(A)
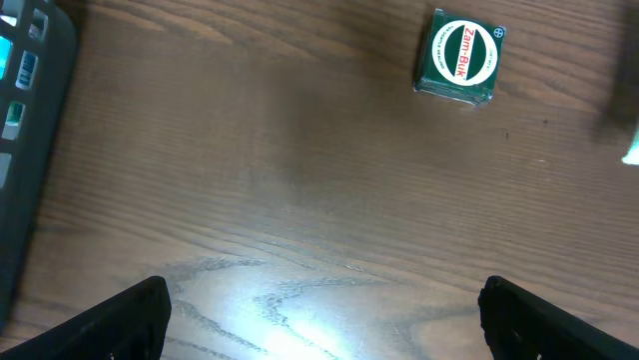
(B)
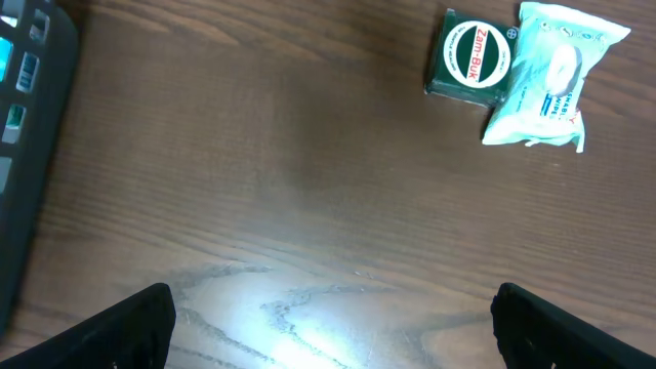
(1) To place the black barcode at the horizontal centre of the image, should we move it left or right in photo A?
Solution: Right
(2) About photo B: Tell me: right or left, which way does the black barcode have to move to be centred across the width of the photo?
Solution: Right
